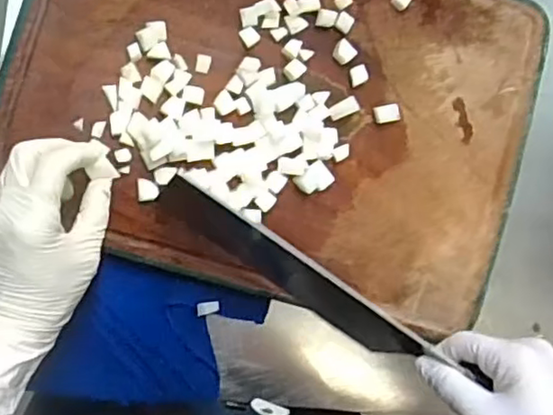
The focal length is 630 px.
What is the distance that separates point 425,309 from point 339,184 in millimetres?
124

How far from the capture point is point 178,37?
0.477 m

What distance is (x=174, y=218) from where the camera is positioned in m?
0.474

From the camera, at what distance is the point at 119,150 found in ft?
1.517

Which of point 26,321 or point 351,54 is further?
point 351,54

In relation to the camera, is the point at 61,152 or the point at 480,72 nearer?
the point at 61,152

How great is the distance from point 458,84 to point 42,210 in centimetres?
34.5

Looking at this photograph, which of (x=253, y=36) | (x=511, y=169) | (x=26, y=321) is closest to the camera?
(x=26, y=321)

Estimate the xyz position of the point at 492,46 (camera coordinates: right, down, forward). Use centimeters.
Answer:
(17.6, -13.4, 53.0)

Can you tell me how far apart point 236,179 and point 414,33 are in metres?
0.191

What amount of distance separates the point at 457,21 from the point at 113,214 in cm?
31.9

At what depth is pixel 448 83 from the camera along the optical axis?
524mm

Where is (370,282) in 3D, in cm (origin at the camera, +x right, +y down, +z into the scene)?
(7.3, 5.8, 51.7)

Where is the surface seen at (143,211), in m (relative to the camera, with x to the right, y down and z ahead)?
(-0.101, 0.002, 0.471)

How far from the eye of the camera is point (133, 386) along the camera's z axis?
19.61 inches

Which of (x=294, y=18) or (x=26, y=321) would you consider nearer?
(x=26, y=321)

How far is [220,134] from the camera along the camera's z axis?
1.564 feet

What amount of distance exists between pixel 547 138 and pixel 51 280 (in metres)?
0.415

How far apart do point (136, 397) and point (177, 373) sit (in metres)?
0.037

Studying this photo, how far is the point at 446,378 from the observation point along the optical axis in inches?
16.52

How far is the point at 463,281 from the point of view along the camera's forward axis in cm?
53.4

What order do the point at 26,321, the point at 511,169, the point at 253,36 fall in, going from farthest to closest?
the point at 511,169
the point at 253,36
the point at 26,321

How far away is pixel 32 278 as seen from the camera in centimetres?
36.6
